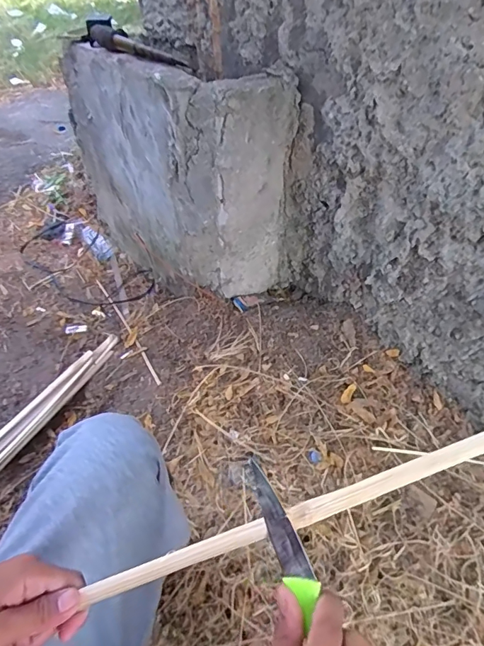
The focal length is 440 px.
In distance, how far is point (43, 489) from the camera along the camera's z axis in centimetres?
44.8

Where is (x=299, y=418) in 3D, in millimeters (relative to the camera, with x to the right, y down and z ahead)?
(129, 214, 971)

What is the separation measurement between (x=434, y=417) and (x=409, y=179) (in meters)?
0.518

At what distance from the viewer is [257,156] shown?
98.5 centimetres

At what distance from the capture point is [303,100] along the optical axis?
95.5 cm

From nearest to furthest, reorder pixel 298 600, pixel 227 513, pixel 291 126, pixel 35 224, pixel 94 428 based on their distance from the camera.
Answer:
pixel 298 600 → pixel 94 428 → pixel 227 513 → pixel 291 126 → pixel 35 224

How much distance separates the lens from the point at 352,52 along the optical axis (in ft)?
2.719

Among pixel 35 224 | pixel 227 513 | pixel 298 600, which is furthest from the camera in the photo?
pixel 35 224

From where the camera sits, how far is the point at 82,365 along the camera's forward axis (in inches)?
44.50

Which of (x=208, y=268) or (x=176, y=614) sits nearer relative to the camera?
(x=176, y=614)

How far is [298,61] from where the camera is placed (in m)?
0.936

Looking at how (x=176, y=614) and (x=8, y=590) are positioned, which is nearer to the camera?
(x=8, y=590)

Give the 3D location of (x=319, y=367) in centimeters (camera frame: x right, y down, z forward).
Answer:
(18.8, 10.7, 105.8)

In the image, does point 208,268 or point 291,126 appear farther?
point 208,268

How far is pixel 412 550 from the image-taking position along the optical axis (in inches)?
31.18

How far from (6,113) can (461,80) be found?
231.9 centimetres

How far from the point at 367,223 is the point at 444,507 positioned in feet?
1.986

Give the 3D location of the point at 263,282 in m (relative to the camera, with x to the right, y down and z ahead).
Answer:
(0.062, -0.116, 1.246)

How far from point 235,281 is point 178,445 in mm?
451

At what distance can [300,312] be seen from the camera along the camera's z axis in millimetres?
1155

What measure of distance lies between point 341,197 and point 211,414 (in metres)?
0.574

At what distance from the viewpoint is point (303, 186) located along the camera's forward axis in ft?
3.455

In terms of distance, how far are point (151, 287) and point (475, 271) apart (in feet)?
2.799
